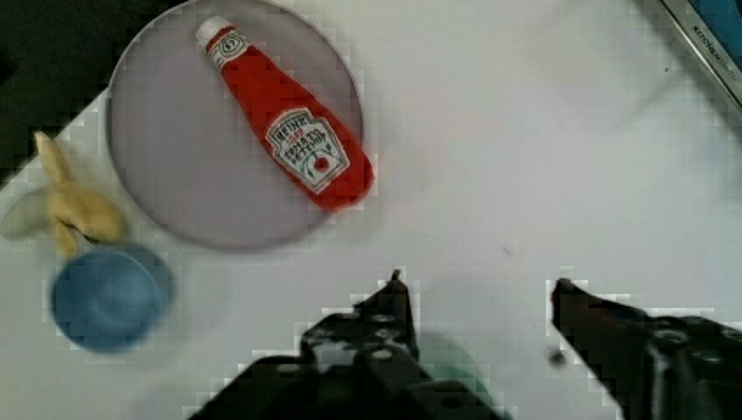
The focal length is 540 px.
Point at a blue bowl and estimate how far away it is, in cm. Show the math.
Pixel: (112, 289)
Opposite edges: (75, 259), (146, 331)
Apparent span = sqrt((146 - 75)**2 + (331 - 259)**2) = 101 px
Physical span ~ 9.1 cm
Depth = focal length * physical span / apparent span = 540 * 9.1 / 101 = 48.7 cm
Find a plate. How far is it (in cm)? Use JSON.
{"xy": [205, 181], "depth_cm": 51.0}
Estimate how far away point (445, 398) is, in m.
0.087
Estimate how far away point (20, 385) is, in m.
0.523
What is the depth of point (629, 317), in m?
0.138
